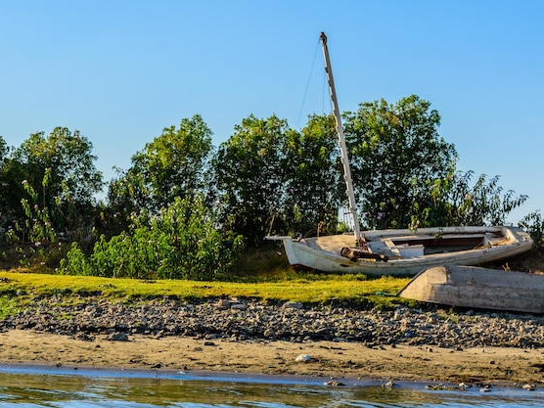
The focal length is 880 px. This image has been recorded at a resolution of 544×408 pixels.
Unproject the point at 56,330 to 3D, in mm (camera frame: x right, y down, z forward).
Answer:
(-3221, 1884, 13086)

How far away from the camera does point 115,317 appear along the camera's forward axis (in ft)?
46.0

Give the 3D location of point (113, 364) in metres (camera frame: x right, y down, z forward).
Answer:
(-1.99, 2.01, 10.98)

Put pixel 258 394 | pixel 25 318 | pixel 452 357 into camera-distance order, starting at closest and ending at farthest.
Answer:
pixel 258 394, pixel 452 357, pixel 25 318

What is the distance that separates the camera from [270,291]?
16969 millimetres

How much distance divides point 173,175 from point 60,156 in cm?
423

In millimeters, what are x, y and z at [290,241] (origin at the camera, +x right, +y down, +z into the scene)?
(517, 1062, 25047)

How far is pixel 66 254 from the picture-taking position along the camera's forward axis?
26469 millimetres

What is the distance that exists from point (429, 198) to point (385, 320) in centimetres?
1538

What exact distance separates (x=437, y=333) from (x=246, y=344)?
10.1ft

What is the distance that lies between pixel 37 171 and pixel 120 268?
8924mm

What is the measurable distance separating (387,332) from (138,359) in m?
3.97

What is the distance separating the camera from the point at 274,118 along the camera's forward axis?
101 feet

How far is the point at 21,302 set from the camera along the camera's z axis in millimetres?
15977

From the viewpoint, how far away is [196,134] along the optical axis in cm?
3067

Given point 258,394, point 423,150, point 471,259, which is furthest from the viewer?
point 423,150

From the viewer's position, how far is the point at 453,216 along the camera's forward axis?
1125 inches

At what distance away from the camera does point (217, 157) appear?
1200 inches

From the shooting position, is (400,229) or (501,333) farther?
(400,229)

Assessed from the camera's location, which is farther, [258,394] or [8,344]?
[8,344]

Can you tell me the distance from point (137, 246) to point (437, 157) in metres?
11.9

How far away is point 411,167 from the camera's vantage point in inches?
1175

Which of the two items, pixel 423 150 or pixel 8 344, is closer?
pixel 8 344
